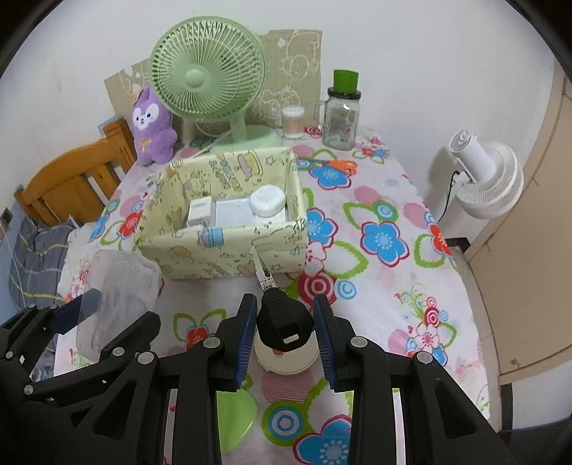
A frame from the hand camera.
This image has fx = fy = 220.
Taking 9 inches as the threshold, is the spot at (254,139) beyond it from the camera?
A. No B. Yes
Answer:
B
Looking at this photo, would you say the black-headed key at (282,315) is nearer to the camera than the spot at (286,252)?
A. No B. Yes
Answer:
B
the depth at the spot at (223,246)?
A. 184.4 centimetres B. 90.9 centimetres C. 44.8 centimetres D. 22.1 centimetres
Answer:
D
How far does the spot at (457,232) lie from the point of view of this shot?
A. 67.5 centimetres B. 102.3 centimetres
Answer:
B
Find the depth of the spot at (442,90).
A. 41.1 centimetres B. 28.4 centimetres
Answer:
A
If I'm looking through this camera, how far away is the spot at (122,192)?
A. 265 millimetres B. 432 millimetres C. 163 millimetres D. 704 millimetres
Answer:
B
